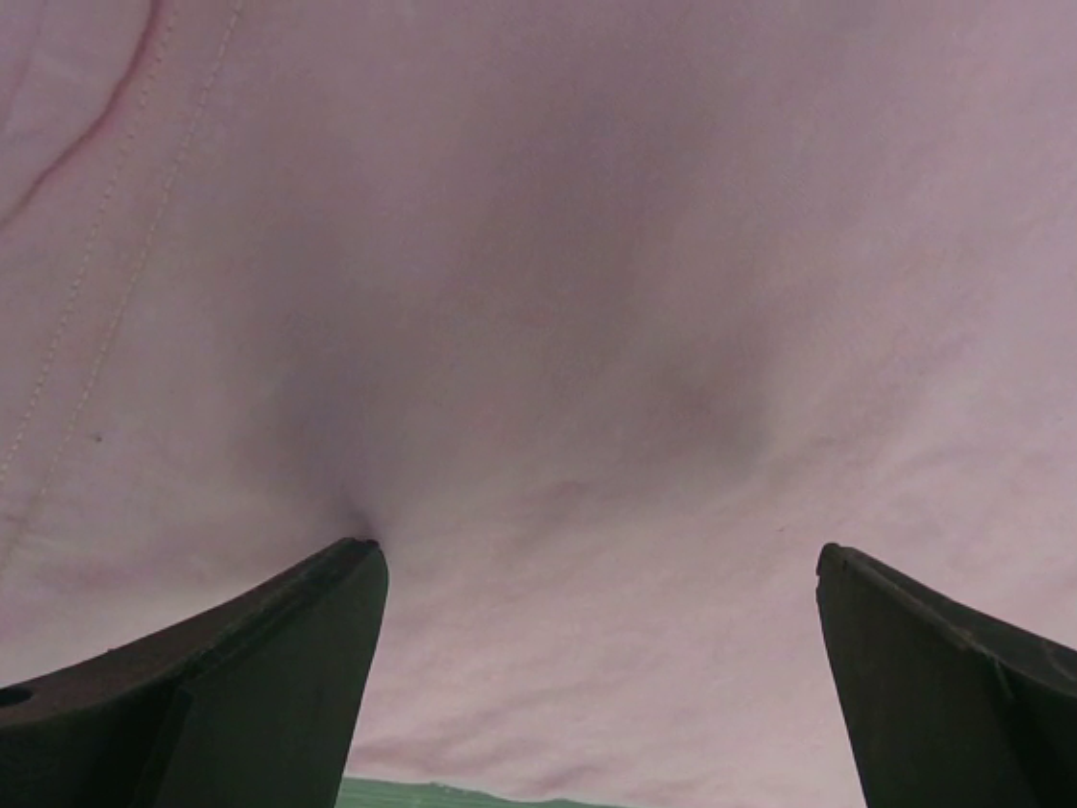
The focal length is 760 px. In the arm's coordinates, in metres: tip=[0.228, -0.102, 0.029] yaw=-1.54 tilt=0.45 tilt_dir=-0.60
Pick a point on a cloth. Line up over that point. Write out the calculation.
Cloth: at (603, 308)
Spot straight below the gripper: (578, 511)
Offset right in the picture ~ 0.005 m
Offset up in the picture ~ 0.046 m
Picture right, in the arm's axes = (cos(yaw), sin(yaw)) = (cos(-1.54), sin(-1.54)) = (0.031, -1.000)
Picture up, in the arm's axes = (-sin(yaw), cos(yaw)) = (1.000, 0.031)
Move = offset right * picture right + offset up * picture up = 0.005 * (0.031, -1.000) + 0.046 * (1.000, 0.031) = (0.046, -0.004) m
New position = tip + move = (0.228, -0.102) + (0.046, -0.004) = (0.274, -0.106) m
Distance to move = sqrt(0.046**2 + (-0.004)**2) = 0.046 m
Lined up to begin with (within 0.02 m)? 0.046 >= 0.02, so no
